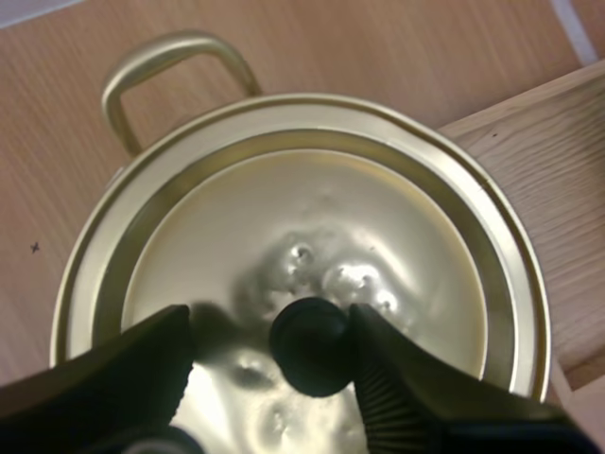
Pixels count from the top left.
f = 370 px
nearer the camera? the black knob at column 312, row 345 or the lid at column 378, row 218
Pretty sure it's the black knob.
Is pixel column 360, row 380 located more distant from the camera compared to pixel column 483, row 74? Answer yes or no.
No.
How far is it from the lid at column 378, row 218 over to the black knob at column 312, row 345 (m)?
Around 0.05 meters.
Estimate the distance that separates pixel column 467, row 186 and pixel column 360, row 380. [m]
Somewhere around 0.08 meters.
